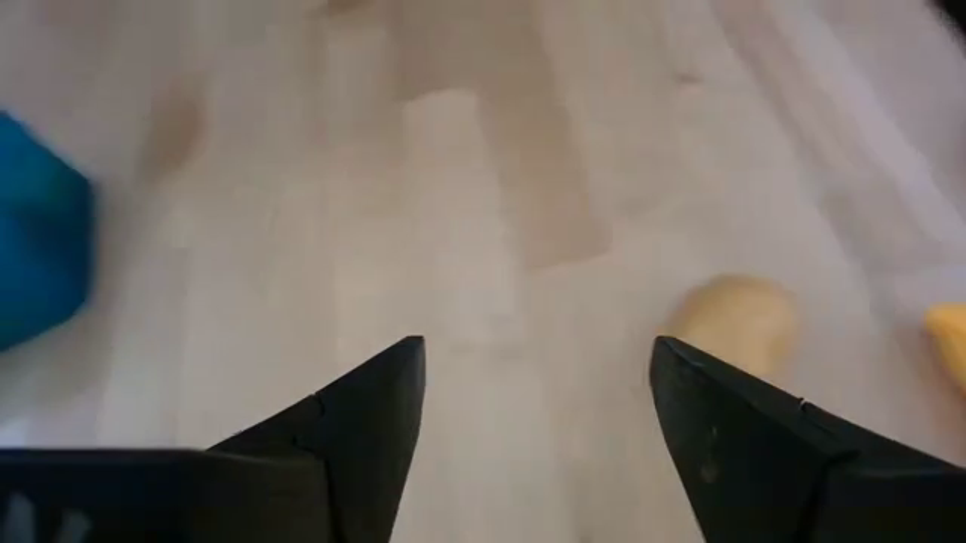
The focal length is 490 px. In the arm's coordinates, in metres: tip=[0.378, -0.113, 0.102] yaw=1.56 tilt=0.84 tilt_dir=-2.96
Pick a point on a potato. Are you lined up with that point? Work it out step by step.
Potato: at (735, 323)
Spot straight below the gripper: (567, 435)
Gap right in the image ≈ 0.063 m
Gap up in the image ≈ 0.028 m
Image right, in the arm's axes = (cos(yaw), sin(yaw)) = (cos(1.56), sin(1.56)) = (0.011, 1.000)
Image up, in the arm's axes = (-sin(yaw), cos(yaw)) = (-1.000, 0.011)
Move = gap right × image right + gap up × image up = 0.063 × (0.011, 1.000) + 0.028 × (-1.000, 0.011) = (-0.027, 0.063) m
Target = tip + move = (0.378, -0.113) + (-0.027, 0.063) = (0.351, -0.050) m
Length of the move = √((-0.027)² + 0.063²) = 0.069 m
Lined up (within 0.02 m)? 0.069 ≥ 0.02, so no
